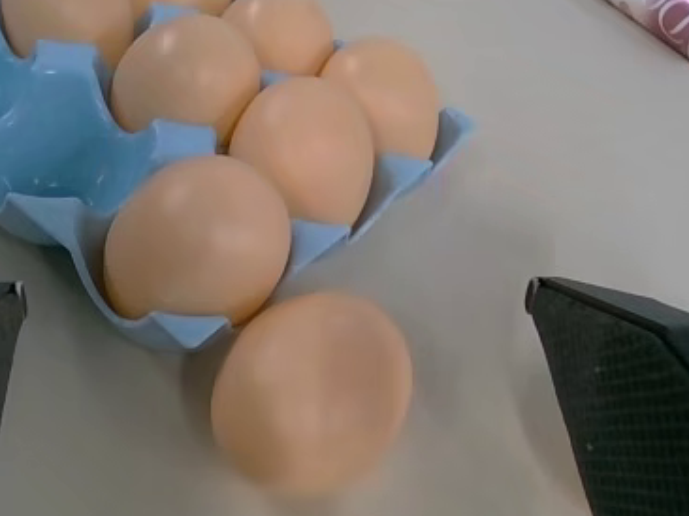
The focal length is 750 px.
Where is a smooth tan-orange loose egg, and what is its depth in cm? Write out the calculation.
Pixel: (309, 388)
Endpoints: (230, 350), (396, 433)
Size in pixels = √((396 − 230)² + (433 − 350)²) = 186 px
Actual size ≈ 3.8 cm
Distance = focal length × actual size / size in pixels = 750 × 3.8 / 186 = 15.3 cm
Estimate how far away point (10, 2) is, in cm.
23.7
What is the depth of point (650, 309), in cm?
8.2
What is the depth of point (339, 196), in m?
0.204
